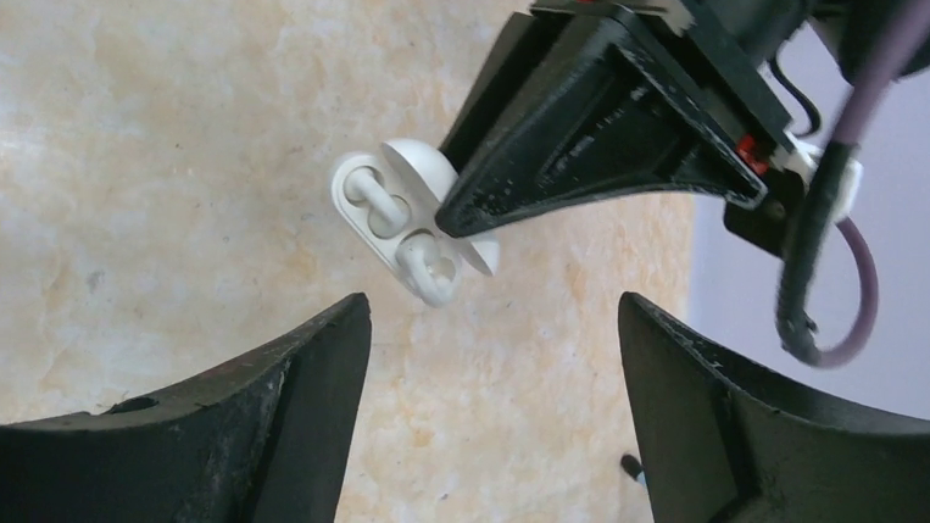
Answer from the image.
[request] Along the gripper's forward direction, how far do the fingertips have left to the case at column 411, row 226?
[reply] 4.1 centimeters.
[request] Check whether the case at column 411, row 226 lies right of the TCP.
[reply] no
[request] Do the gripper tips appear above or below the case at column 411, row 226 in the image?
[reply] Below.
